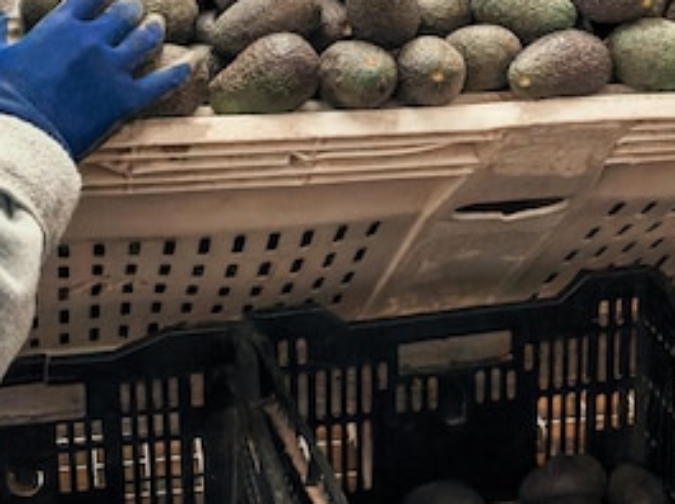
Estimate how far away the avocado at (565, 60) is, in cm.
220.7
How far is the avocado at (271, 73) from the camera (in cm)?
215.0
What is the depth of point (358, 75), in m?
2.162
